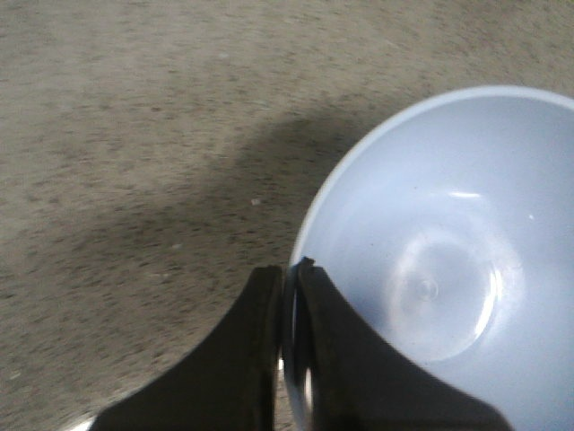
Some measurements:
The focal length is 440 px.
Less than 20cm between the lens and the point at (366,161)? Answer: yes
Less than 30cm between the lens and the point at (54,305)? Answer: yes
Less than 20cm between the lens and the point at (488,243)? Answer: yes
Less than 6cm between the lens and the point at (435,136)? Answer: no
